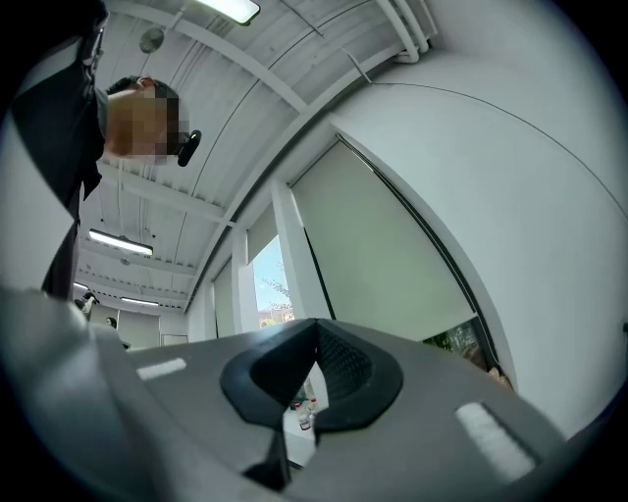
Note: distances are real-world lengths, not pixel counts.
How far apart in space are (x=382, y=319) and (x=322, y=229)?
0.710 meters

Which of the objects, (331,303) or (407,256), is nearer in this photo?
(407,256)

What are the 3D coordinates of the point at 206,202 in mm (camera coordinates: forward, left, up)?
(1589, 1447, 596)

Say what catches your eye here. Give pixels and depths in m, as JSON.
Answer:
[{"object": "blind", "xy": [381, 253], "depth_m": 0.793}]

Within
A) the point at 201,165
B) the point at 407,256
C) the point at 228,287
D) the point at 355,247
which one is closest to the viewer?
the point at 407,256

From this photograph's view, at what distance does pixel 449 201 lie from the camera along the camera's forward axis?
422 millimetres

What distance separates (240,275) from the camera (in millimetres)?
1433

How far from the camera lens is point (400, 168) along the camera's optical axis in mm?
572

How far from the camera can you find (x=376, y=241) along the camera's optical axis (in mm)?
823

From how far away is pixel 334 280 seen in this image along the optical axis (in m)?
0.939

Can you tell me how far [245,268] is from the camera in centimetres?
152.1

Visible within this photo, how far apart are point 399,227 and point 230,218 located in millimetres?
1877

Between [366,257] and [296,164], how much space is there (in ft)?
3.691

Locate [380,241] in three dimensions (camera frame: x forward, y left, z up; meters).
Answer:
(0.809, -0.345, 0.041)

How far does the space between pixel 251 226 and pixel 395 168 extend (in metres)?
1.666

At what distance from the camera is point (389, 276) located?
738 mm

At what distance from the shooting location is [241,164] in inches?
54.56

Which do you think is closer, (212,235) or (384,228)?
(384,228)
